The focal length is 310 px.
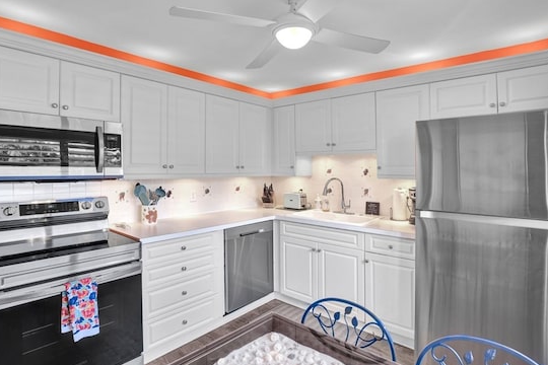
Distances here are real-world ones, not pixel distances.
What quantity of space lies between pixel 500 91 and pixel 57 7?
123 inches

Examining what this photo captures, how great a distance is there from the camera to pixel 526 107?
87.4 inches

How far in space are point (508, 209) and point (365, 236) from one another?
3.60ft

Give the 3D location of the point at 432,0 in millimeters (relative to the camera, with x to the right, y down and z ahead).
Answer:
(955, -1095, 1846)

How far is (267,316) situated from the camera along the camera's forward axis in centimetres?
149

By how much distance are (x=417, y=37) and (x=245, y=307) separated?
284 centimetres

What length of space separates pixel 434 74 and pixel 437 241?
1.40 meters

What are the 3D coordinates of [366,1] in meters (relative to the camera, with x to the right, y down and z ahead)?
(0.57, -1.10, 1.88)

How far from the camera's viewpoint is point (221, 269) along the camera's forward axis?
2908mm

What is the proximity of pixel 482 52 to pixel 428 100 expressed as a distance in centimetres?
63

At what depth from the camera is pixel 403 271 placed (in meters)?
2.51

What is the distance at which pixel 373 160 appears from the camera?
334cm

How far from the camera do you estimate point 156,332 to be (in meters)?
2.44

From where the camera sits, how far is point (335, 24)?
2183 millimetres

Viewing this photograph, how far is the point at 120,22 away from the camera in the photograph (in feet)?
7.16

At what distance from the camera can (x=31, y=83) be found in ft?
6.86

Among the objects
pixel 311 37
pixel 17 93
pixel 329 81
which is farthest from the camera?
pixel 329 81

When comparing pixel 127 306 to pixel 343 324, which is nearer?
pixel 127 306

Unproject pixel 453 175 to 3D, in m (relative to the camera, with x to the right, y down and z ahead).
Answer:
(1.19, -0.04, 2.06)

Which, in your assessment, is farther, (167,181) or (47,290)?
(167,181)

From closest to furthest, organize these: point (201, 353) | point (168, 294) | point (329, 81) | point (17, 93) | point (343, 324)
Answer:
1. point (201, 353)
2. point (17, 93)
3. point (168, 294)
4. point (343, 324)
5. point (329, 81)

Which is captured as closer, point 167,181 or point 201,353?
point 201,353

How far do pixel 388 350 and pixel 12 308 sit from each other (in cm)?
255
